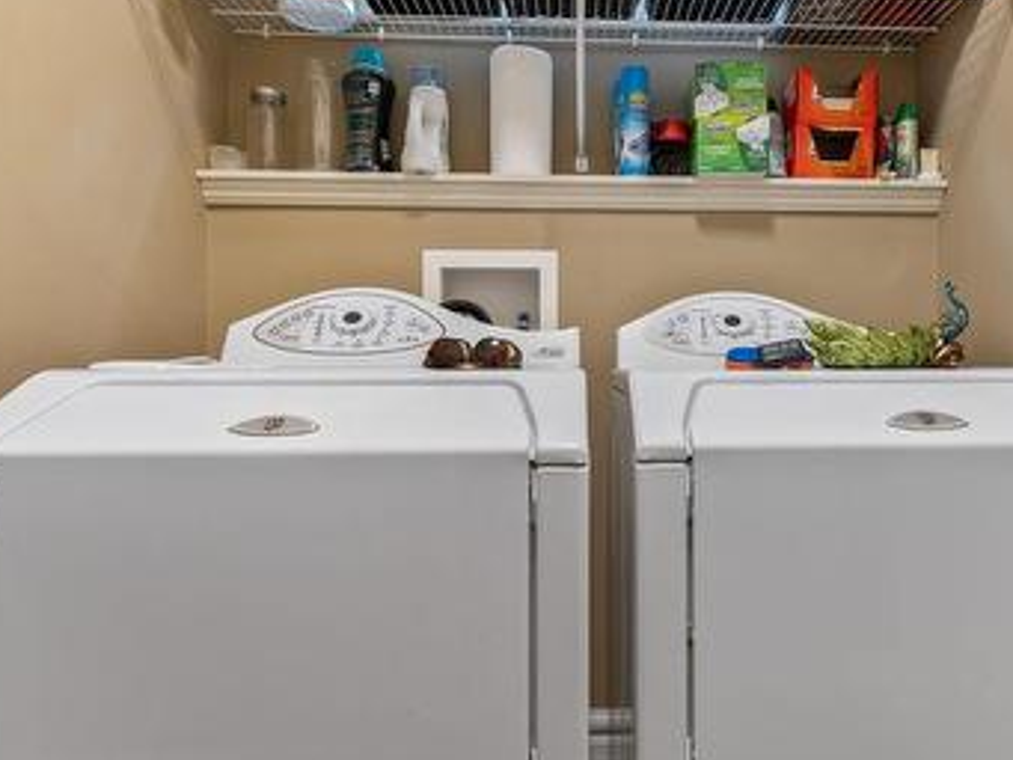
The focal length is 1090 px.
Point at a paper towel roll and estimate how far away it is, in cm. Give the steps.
Location: (521, 111)
Edge pixels: (518, 46), (524, 176)
Span in pixels = √((524 - 518)² + (176 - 46)²) = 130 px
Real span ≈ 25.0 cm
Distance from the camera = focal length · real span / span in pixels = 1090 · 25.0 / 130 = 209.6 cm
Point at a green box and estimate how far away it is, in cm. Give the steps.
Location: (732, 120)
Edge pixels: (729, 63), (732, 173)
Span in pixels = √((732 - 729)² + (173 - 63)²) = 110 px
Real span ≈ 20.8 cm
Distance from the camera = focal length · real span / span in pixels = 1090 · 20.8 / 110 = 206.1 cm
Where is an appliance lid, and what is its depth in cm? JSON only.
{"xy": [283, 414], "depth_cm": 127.6}
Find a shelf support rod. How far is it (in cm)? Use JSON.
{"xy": [580, 51], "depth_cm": 200.5}
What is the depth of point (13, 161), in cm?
149.2
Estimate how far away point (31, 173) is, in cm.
152.8
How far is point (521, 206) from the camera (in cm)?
211.3
